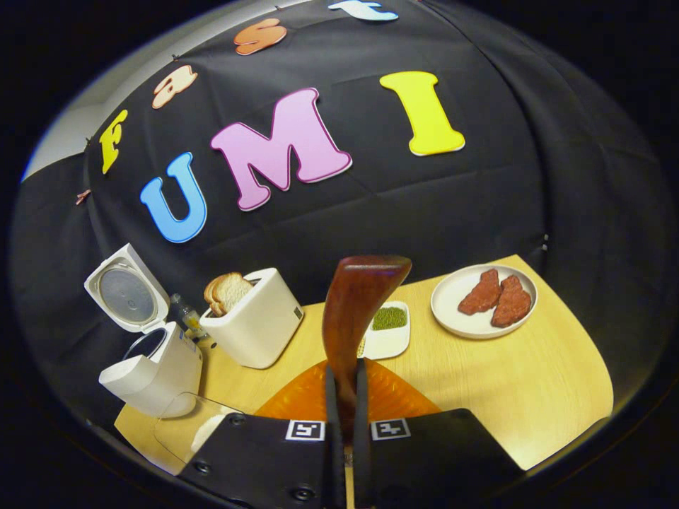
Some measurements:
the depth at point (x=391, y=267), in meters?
0.09
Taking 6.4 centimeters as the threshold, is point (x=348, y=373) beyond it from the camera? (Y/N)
Y
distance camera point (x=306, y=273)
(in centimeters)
68
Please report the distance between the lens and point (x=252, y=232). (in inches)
25
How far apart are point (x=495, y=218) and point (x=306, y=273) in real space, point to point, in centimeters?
58
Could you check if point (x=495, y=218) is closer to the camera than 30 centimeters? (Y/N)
N
